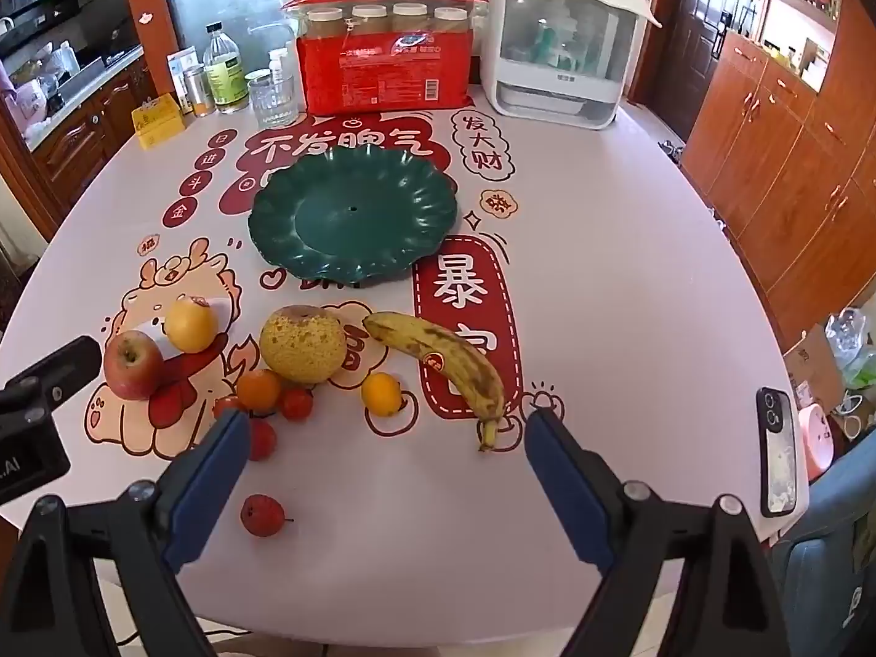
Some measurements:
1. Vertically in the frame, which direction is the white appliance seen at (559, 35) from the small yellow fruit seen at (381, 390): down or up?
up
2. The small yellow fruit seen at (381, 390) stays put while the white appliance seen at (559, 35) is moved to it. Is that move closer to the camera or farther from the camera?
closer
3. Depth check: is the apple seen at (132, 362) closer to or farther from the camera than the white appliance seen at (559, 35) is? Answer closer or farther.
closer
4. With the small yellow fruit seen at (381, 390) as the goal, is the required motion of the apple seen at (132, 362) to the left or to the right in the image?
right
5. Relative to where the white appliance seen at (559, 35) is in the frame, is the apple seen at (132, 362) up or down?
down
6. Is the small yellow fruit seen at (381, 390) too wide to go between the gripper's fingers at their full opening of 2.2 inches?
No.
